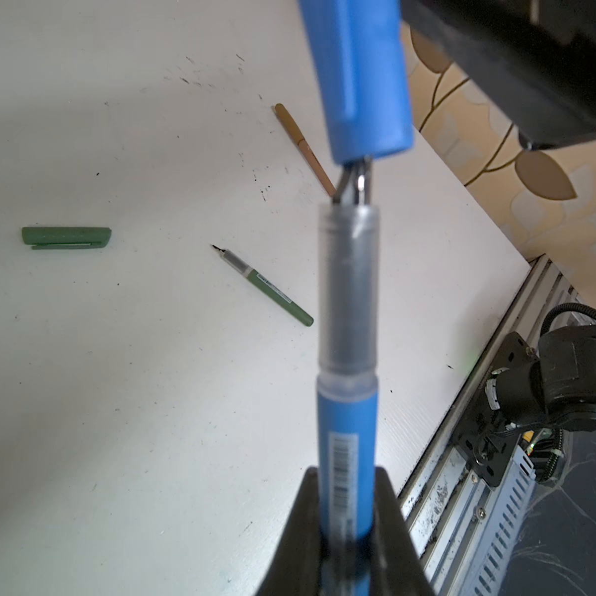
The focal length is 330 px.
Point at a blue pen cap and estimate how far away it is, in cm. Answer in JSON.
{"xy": [358, 77], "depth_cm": 5.3}
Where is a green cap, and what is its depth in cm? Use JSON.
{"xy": [66, 236], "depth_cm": 27.5}
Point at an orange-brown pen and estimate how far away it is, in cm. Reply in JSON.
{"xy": [303, 147], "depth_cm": 43.7}
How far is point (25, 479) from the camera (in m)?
0.22
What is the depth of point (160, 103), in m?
0.38
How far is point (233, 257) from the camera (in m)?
0.34
